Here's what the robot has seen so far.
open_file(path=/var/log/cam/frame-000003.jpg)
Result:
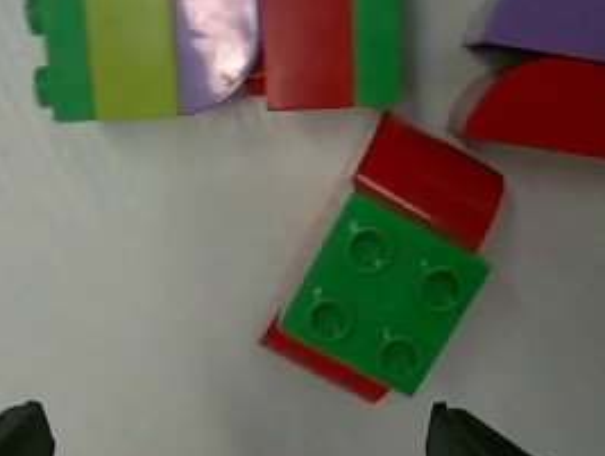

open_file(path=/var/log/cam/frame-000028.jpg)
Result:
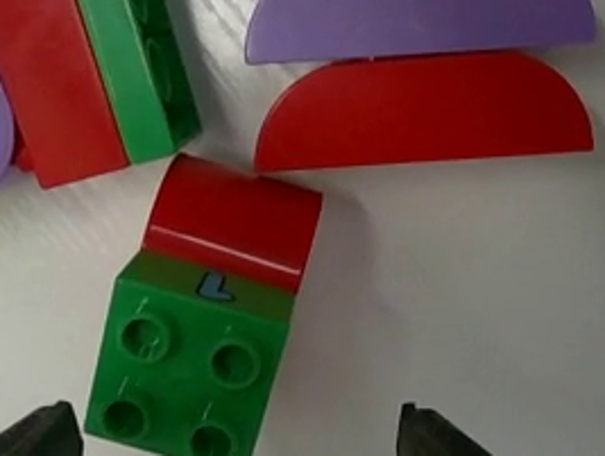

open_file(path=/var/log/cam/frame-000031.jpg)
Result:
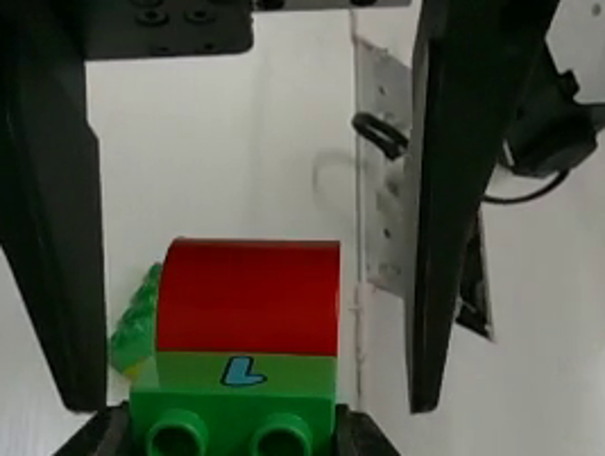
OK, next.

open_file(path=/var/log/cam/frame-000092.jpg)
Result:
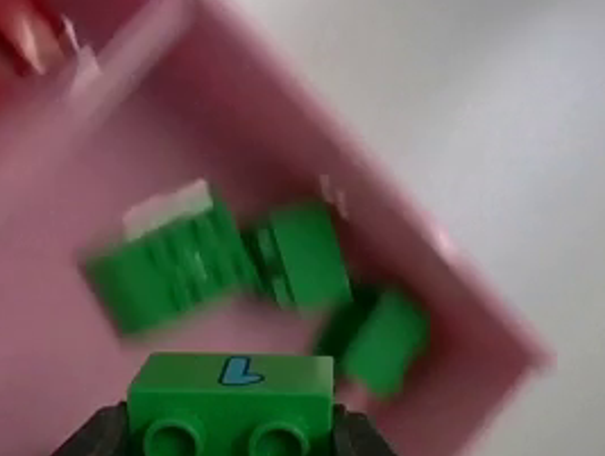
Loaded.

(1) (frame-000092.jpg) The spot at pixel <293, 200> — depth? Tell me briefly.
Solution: It's 29.4 centimeters away.
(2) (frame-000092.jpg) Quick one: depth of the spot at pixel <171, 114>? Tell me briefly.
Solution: 28.9 centimeters or so.
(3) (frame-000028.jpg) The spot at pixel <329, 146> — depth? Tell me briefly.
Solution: Depth: 17.1 centimeters.
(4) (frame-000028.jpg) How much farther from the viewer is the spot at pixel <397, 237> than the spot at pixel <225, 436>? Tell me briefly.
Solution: Roughly 4.7 centimeters farther from the camera.
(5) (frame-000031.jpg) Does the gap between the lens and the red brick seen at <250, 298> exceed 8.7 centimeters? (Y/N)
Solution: Y.
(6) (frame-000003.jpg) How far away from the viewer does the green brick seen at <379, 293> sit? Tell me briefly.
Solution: Looks like 17.5 centimeters.
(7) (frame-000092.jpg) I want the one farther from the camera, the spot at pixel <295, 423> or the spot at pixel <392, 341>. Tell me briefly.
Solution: The spot at pixel <392, 341> is farther.
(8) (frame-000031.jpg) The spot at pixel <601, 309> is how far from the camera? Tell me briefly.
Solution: Somewhere near 76.7 centimeters.
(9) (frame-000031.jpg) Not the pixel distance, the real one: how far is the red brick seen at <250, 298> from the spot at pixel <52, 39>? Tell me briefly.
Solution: I'd say 6.2 centimeters.
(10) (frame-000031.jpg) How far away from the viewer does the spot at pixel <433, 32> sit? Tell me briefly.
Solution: Looks like 15.1 centimeters.
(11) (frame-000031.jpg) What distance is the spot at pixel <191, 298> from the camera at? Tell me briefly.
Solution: I'd say 15.7 centimeters.
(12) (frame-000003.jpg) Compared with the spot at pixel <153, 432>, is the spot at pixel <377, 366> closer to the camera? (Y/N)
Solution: Y.
